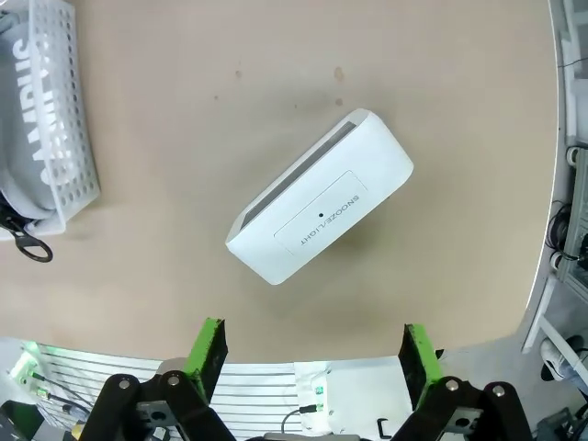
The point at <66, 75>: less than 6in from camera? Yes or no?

No

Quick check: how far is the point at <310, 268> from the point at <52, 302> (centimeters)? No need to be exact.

Just about 33cm.

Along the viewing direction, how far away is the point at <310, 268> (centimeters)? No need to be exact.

Estimated at 30cm.

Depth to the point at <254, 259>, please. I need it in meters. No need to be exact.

Depth: 0.22m.

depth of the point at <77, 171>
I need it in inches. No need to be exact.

10in.

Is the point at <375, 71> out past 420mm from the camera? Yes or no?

No

